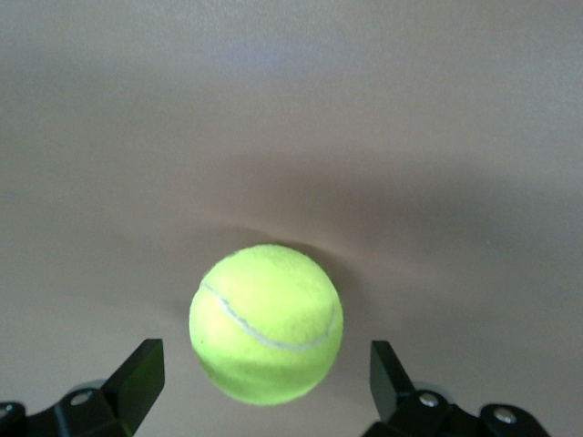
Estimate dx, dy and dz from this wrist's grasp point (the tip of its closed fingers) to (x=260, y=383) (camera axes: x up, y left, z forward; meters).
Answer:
(-0.004, 0.002, -0.027)

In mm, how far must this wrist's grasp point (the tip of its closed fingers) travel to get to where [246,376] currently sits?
29

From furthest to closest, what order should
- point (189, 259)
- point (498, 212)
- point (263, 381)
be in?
1. point (189, 259)
2. point (498, 212)
3. point (263, 381)

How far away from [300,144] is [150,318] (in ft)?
0.43

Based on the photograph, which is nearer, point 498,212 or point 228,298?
point 228,298

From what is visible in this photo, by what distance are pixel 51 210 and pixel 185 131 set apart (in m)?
0.09

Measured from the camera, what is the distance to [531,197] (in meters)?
0.16

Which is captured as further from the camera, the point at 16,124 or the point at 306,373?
the point at 16,124

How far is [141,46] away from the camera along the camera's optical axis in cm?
15.5

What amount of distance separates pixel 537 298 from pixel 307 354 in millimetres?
123

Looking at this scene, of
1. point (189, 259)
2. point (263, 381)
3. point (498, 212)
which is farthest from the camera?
point (189, 259)

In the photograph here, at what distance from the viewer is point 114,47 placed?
0.513ft

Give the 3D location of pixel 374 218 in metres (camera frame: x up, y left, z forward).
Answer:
(0.001, -0.039, 0.170)

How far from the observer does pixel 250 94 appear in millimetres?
157

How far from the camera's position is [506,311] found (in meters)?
0.18

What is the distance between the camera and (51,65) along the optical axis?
16.2 centimetres

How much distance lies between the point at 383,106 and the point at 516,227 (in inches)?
3.33

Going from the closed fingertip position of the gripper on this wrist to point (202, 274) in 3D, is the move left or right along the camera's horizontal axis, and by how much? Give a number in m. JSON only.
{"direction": "left", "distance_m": 0.038}

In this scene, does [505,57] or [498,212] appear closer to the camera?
[505,57]

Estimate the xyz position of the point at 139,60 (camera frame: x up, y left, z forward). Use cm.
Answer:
(7.2, 6.9, 15.7)

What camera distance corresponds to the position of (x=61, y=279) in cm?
20.0

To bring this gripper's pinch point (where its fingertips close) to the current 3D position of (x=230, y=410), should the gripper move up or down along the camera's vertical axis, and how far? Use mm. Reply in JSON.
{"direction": "down", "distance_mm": 59}

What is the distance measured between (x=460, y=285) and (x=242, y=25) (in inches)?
6.26

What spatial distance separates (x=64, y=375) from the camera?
22.4 cm

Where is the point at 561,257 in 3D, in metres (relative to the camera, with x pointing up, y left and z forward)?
(-0.018, -0.128, 0.166)

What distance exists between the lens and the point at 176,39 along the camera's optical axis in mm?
153

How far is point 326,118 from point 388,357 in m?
0.10
